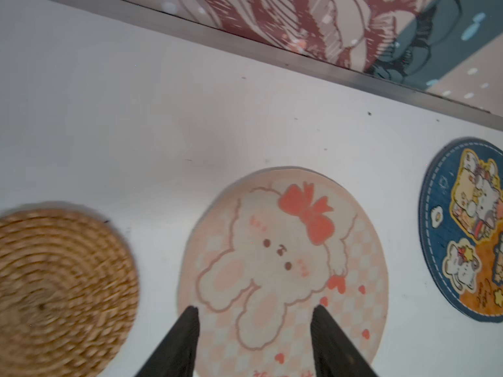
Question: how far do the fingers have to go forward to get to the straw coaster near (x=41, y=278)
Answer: 1.3 inches

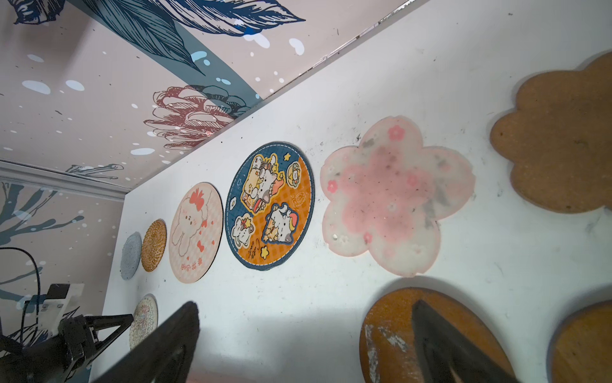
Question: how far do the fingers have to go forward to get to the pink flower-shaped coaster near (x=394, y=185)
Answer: 5.6 inches

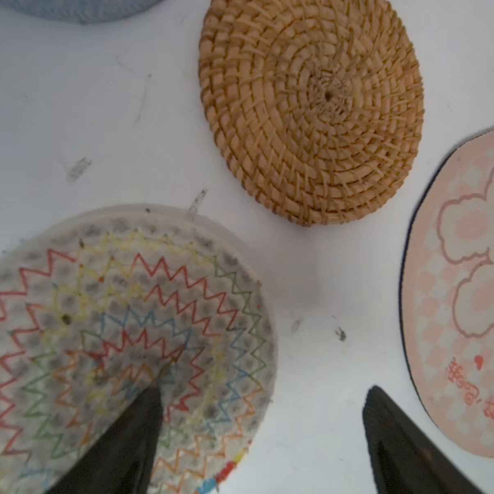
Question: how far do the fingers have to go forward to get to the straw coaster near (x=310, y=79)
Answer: 2.8 inches

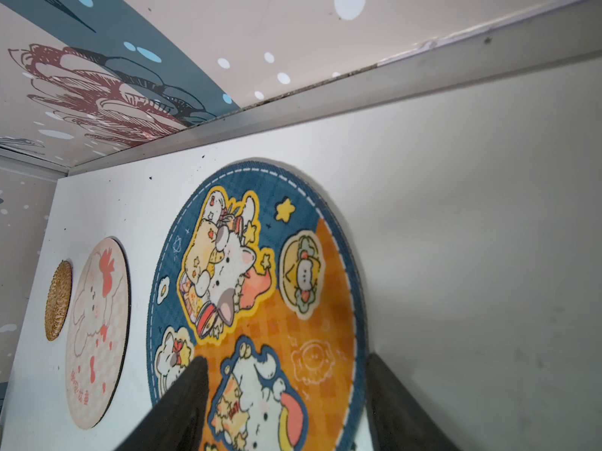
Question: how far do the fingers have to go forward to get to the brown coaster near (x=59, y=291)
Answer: 9.0 inches

